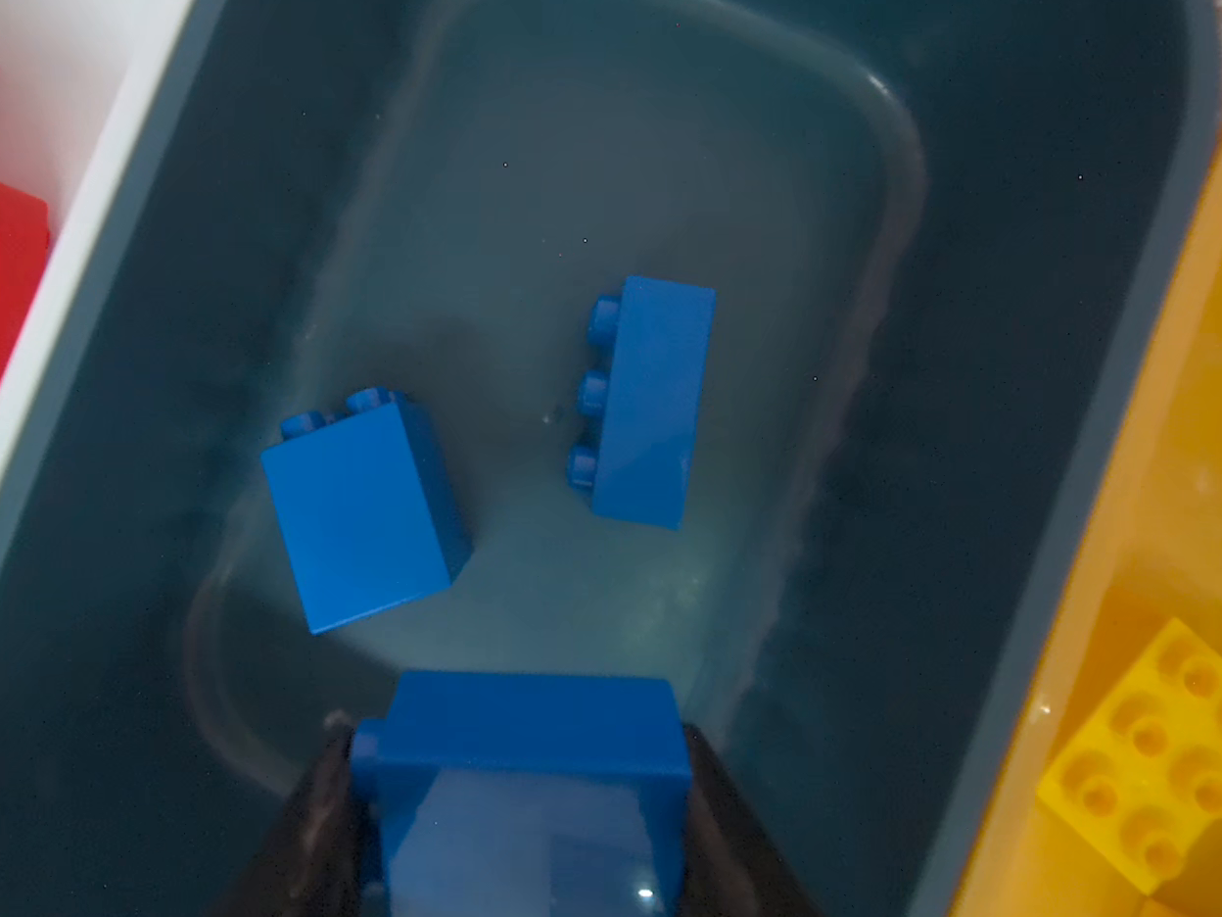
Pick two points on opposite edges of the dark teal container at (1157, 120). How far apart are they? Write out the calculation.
Physical size ~ 17.7 cm
Edge pixels: (33, 403), (1126, 403)
Apparent size = 1126 - 33 = 1093 px
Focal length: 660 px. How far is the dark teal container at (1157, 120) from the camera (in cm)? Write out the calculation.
Depth = focal length * physical size / apparent size = 660 * 17.7 / 1093 = 10.7 cm
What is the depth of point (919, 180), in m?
0.164
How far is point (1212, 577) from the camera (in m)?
0.163
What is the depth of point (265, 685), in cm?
16.9
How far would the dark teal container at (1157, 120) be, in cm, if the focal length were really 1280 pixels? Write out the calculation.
Depth = focal length * physical size / apparent size = 1280 * 17.7 / 1093 = 20.7 cm
